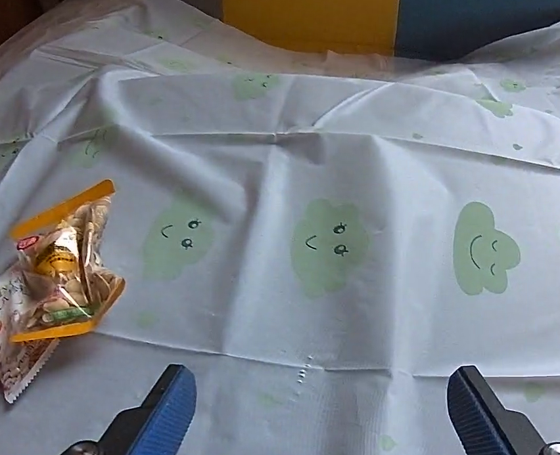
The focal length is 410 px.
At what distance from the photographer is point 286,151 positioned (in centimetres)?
28.2

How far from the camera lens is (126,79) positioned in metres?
0.382

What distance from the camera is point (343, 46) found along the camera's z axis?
779 millimetres

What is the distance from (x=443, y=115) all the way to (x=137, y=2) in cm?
62.7

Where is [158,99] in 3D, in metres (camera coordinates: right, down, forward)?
(-0.113, -0.118, 0.347)

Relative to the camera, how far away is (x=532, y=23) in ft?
2.038

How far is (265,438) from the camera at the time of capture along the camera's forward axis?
0.167 m

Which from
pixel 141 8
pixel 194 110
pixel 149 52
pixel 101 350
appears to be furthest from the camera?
pixel 141 8

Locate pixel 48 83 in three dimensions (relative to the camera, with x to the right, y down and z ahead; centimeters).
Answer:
(-29.0, -18.2, 42.0)

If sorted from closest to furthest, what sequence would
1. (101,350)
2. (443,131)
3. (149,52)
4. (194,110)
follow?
(101,350) → (443,131) → (194,110) → (149,52)

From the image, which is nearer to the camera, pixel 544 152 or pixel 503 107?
pixel 544 152

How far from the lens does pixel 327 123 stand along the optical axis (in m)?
0.296

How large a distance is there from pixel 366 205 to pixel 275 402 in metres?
0.131

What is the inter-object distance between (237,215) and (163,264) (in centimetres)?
5.4

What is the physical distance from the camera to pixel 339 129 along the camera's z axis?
0.953ft

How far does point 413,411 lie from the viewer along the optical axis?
167mm

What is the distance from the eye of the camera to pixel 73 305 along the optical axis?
19.7cm

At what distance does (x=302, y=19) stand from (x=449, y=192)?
2.206ft

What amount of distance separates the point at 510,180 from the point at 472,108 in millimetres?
87

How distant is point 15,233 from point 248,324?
0.570ft

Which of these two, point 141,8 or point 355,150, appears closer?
point 355,150

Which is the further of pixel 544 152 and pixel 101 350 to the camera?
pixel 544 152

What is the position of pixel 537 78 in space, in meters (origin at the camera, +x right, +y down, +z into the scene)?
(0.419, -0.261, 0.541)
